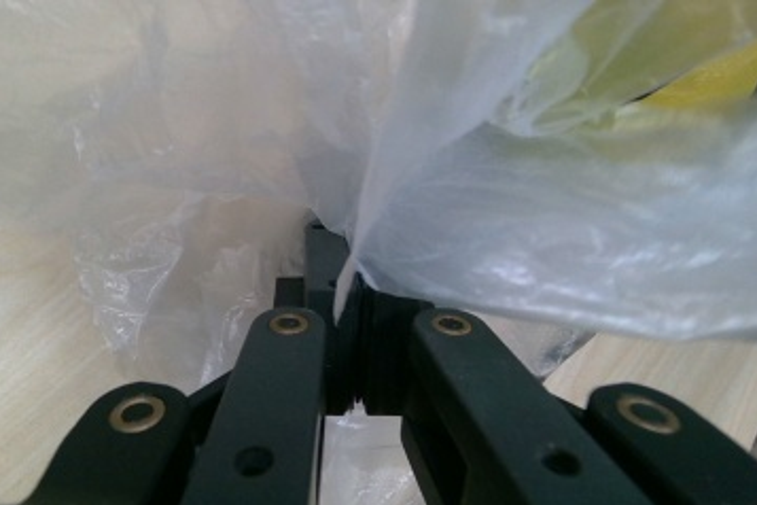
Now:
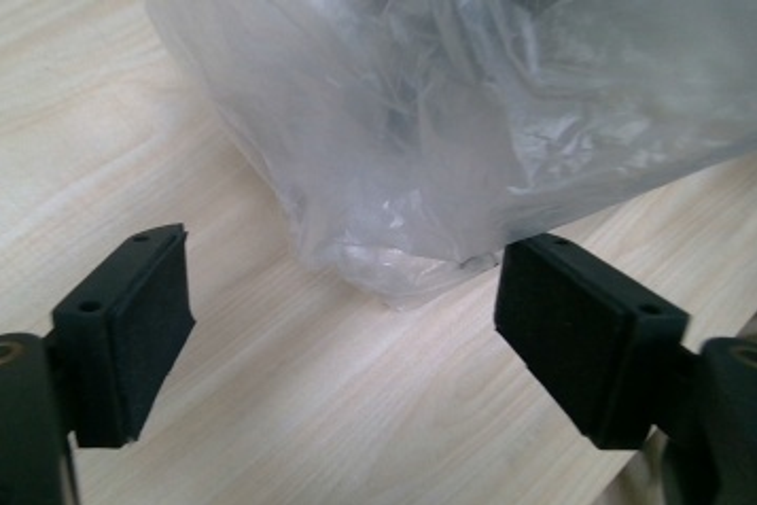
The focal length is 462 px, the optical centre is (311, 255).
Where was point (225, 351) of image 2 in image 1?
out of view
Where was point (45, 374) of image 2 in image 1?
on the gripper
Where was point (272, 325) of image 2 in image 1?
out of view
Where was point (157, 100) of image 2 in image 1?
out of view
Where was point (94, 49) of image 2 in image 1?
out of view
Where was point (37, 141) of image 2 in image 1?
out of view
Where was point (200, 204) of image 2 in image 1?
[29, 417]
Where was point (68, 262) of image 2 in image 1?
out of view
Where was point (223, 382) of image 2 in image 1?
out of view
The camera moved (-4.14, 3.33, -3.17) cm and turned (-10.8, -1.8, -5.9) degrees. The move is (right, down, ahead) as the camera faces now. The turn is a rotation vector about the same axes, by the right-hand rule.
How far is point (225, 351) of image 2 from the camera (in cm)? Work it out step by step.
Match in image 1: out of view, so can't triangulate
Estimated depth ≈ 17.3 cm
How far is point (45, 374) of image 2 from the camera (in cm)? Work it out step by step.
Match in image 1: it moves with the camera, so can't triangulate
Estimated depth ≈ 6.6 cm
